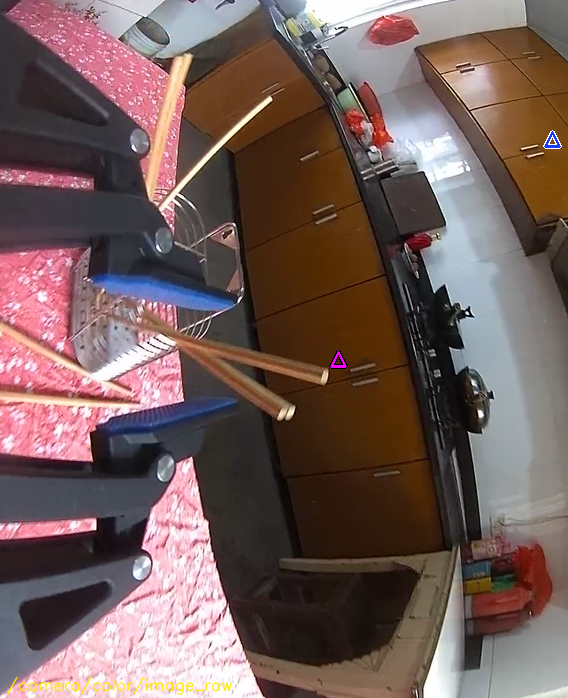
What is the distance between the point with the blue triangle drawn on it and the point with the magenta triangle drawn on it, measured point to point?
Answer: approximately 164.3 centimeters
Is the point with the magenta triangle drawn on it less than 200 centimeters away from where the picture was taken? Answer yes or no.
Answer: yes
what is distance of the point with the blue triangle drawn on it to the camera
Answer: approximately 105.2 centimeters
